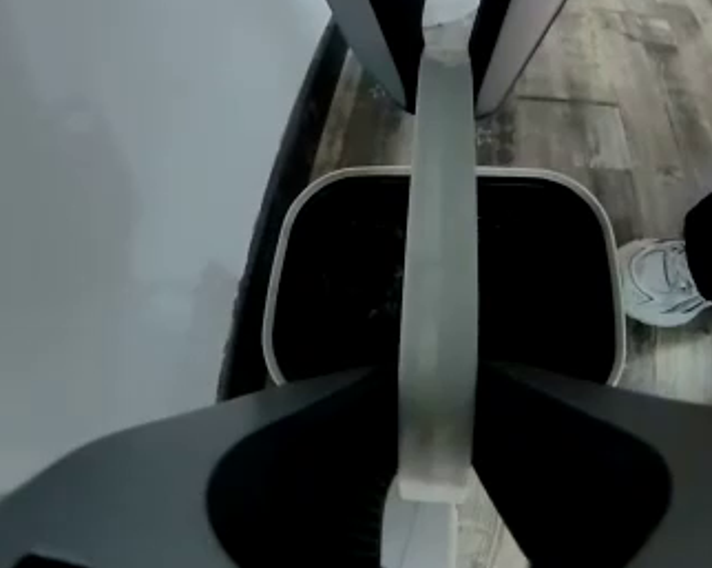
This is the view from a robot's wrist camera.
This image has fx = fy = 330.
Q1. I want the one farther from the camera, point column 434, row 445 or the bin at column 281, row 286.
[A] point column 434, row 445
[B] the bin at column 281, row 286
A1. B

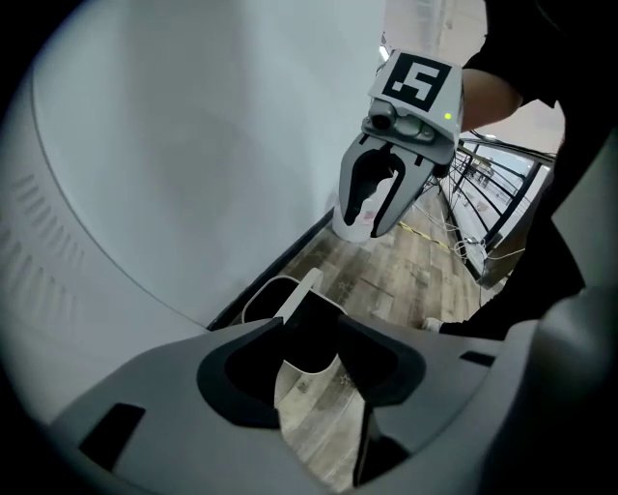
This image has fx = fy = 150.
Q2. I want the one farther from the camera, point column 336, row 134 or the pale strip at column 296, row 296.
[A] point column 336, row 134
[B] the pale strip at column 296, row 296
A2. A

